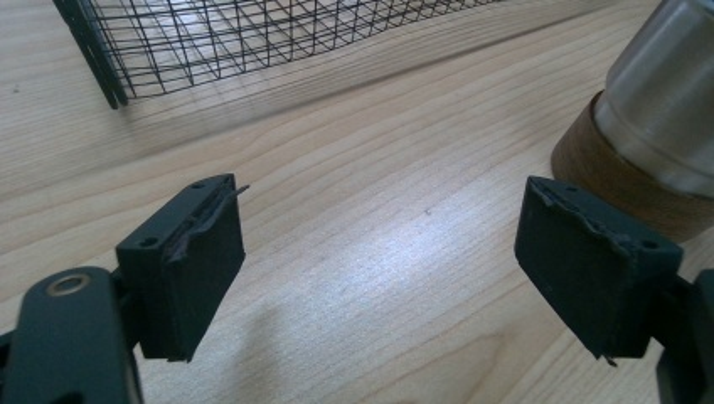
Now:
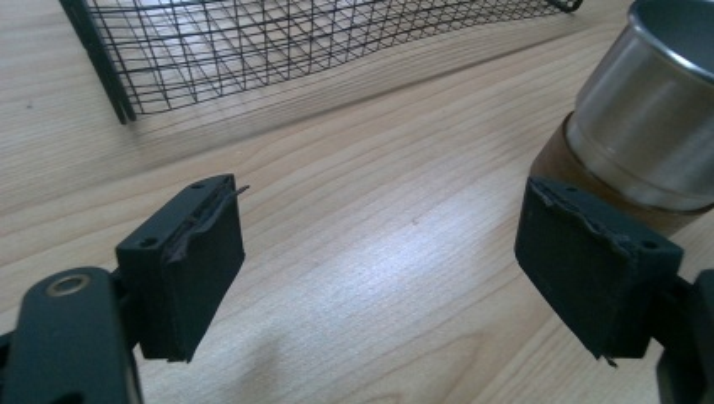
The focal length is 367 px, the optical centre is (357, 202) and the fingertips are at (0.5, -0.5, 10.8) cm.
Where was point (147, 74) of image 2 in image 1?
[140, 57]
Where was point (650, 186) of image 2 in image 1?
[692, 171]
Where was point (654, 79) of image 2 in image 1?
[706, 47]
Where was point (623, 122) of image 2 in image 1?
[666, 98]
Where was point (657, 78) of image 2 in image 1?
[709, 45]
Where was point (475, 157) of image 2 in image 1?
[492, 142]
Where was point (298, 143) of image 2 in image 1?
[302, 129]
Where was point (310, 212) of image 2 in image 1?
[315, 203]
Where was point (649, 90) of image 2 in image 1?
[699, 60]
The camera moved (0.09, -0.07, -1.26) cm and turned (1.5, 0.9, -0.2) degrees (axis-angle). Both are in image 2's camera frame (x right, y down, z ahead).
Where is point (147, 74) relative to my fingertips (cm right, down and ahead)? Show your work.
Same point in image 1: (140, 57)
Lens distortion: small
Without the rotation = (140, 57) rotated by (-1.5, -0.9, 0.2) degrees = (135, 66)
Disparity in x = 135 - 147 = -12 px
Pixels from centre = 135 - 357 = -222 px
Depth = (focal length × move right - pixels from centre × move ahead) / disparity = (367 × 0.09 - (-222) × (-1.26)) / (-12) = (33.03 - 279.72) / (-12) = -246.69 / (-12) = 20.6 cm
Right of the camera = (x - centre x) × depth / focal length = (147 - 357) × 20.6 / 367 = -11.8 cm
Down from the camera = (y - centre y) × depth / focal length = (74 - 202) × 20.6 / 367 = -7.2 cm
Offset = (right, down, depth) - fingertips = (-11.8, -7.2, 20.6) - (0.5, -0.5, 10.8) = (-12.3, -6.7, 9.8) cm
Between the fingers? no
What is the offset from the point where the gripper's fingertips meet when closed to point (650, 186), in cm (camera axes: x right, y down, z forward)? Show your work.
Same point in image 1: (692, 171)
Lens distortion: small
Without the rotation = (692, 171) rotated by (-1.5, -0.9, 0.2) degrees = (681, 182)
Disparity in x = 681 - 650 = 31 px
Pixels from centre = 681 - 357 = 324 px
Depth = (focal length × move right - pixels from centre × move ahead) / disparity = (367 × 0.09 - 324 × (-1.26)) / 31 = (33.03 - (-408.24)) / 31 = 441.27 / 31 = 14.2 cm
Right of the camera ≈ 11.5 cm
Down from the camera ≈ -0.6 cm
Offset = (right, down, depth) - fingertips = (11.5, -0.6, 14.2) - (0.5, -0.5, 10.8) = (11.0, -0.1, 3.4) cm
Between the fingers? no
